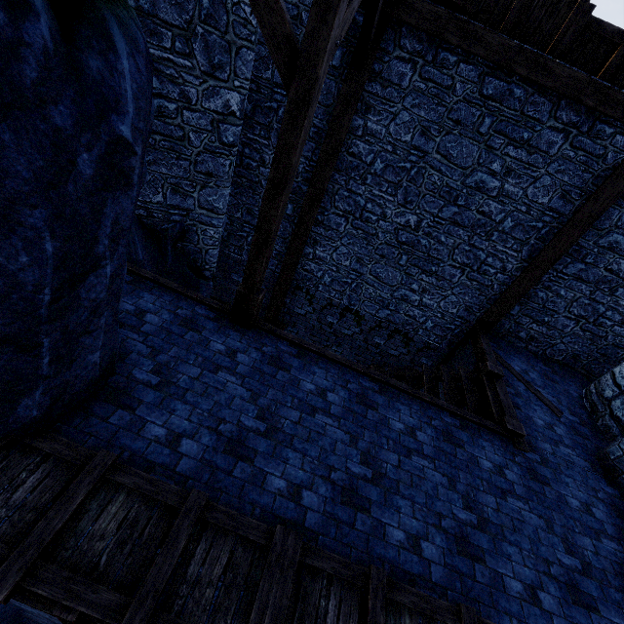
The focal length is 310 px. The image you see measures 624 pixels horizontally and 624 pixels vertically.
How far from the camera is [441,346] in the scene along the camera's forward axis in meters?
8.68

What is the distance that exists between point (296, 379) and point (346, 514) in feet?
6.14

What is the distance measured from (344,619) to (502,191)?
7.21 metres

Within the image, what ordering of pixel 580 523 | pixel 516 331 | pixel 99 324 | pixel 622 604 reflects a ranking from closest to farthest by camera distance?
pixel 99 324 < pixel 622 604 < pixel 580 523 < pixel 516 331

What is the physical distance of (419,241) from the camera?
7223mm

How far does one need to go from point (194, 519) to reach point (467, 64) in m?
7.70

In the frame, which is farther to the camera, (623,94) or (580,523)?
(623,94)

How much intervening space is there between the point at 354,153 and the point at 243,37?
2760 mm

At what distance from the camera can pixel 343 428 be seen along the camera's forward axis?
4.42m

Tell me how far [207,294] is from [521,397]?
7.22 m

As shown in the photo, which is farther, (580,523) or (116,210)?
(580,523)

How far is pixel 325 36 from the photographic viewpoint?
2.91m

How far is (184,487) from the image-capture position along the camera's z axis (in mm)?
3234

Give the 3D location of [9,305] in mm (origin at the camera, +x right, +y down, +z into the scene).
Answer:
(-2555, -53, 2633)

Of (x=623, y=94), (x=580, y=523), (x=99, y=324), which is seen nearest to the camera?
(x=99, y=324)

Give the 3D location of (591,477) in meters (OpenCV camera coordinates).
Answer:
(4.82, 2.85, 5.39)

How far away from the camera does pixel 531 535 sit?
417 cm

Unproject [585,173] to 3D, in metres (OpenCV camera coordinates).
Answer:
(5.11, -2.60, 5.83)

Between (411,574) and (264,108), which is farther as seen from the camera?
(264,108)

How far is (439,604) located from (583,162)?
24.0 ft

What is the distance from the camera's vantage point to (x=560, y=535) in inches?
170

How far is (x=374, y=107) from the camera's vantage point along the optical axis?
237 inches

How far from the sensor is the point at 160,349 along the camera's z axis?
4367 millimetres
